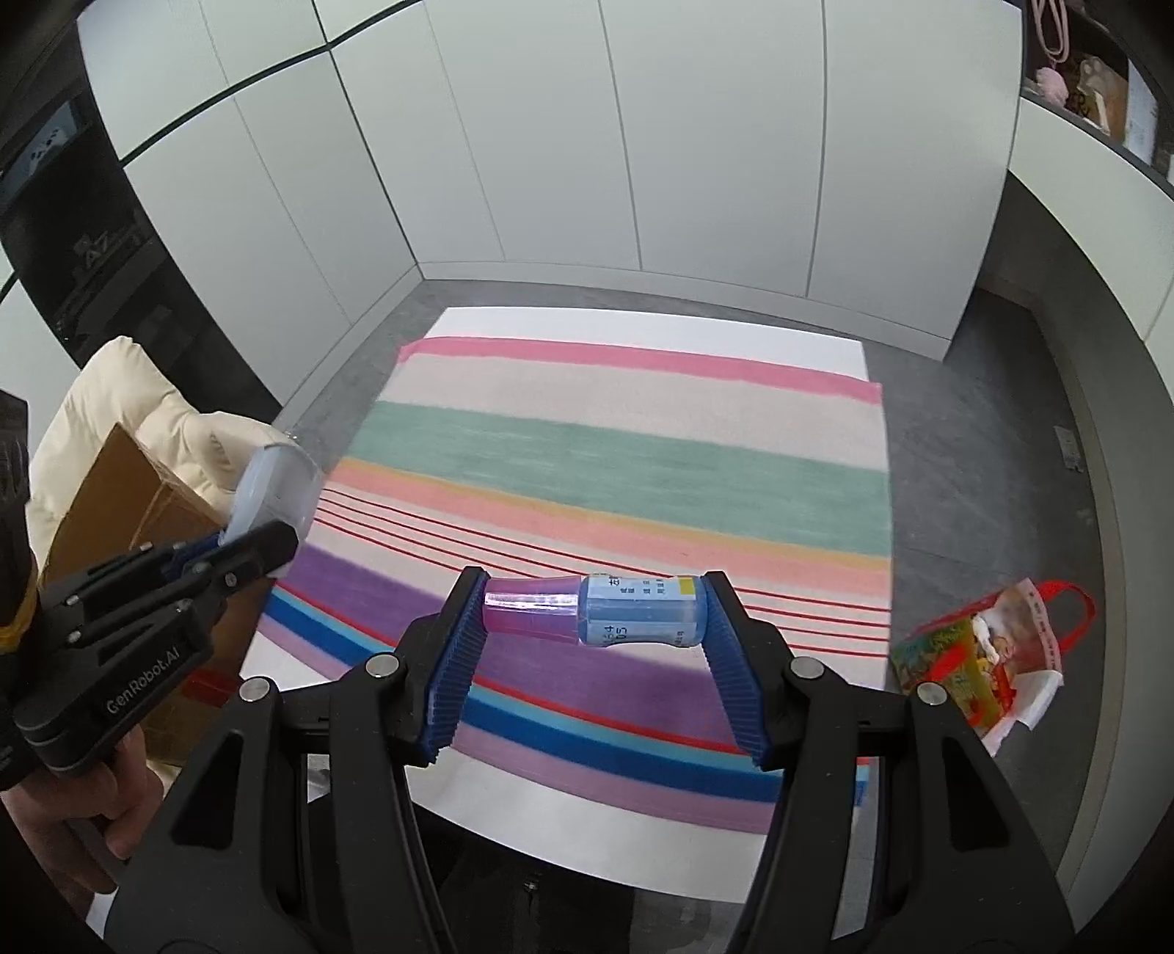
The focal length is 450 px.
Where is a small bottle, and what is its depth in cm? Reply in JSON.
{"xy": [593, 610], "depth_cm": 9.9}
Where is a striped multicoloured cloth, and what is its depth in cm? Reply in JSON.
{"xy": [507, 455], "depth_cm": 42.1}
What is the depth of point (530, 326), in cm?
53.0
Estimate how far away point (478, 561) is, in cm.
36.2
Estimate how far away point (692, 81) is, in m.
0.689
